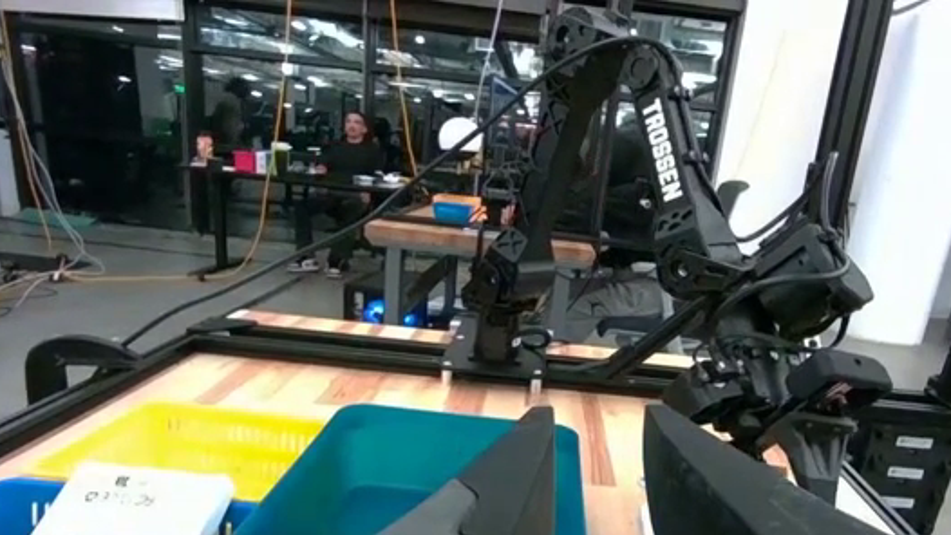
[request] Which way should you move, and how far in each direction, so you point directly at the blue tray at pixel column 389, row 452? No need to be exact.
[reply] Left 6 inches, then down 8 inches.
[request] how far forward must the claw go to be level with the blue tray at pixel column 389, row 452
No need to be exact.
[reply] 12 inches.
